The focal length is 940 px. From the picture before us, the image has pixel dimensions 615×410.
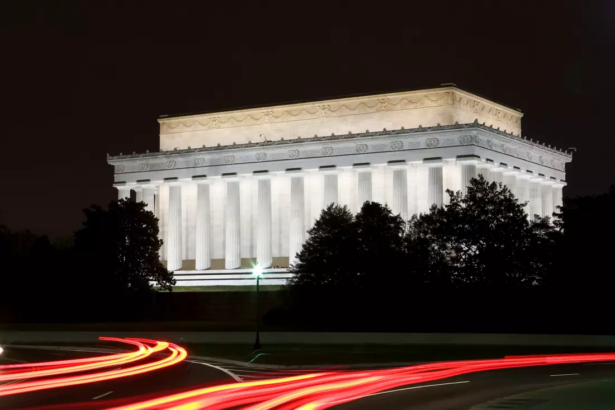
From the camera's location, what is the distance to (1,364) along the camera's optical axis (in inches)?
1934

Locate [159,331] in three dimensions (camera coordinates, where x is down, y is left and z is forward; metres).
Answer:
(10.71, 12.58, 79.81)

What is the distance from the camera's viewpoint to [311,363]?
167 feet

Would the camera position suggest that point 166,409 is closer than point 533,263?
Yes

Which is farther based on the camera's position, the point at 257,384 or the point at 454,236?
the point at 454,236

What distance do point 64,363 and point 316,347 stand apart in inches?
857

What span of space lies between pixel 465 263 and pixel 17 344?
123ft

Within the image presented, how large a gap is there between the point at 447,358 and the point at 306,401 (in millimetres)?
24820

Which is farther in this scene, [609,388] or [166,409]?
[609,388]

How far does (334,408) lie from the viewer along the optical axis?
97.8 feet

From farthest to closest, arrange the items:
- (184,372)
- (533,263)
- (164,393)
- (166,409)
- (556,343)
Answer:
(533,263) → (556,343) → (184,372) → (164,393) → (166,409)

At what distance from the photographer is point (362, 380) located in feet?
127

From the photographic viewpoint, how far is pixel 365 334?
67062mm

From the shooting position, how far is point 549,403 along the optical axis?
29.7 metres

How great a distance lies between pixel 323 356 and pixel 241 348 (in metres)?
10.9

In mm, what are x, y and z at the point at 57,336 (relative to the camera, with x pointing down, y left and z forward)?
(11076, 21091, 79375)

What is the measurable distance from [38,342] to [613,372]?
5037cm

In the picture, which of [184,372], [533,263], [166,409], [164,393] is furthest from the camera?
[533,263]

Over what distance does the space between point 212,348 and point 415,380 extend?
93.9ft

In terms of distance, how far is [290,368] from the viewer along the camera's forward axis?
48781 millimetres

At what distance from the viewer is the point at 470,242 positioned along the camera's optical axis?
7894 cm

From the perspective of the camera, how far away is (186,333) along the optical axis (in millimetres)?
74500

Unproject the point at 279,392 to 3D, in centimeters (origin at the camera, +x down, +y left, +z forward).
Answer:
(643, 97, 3222)
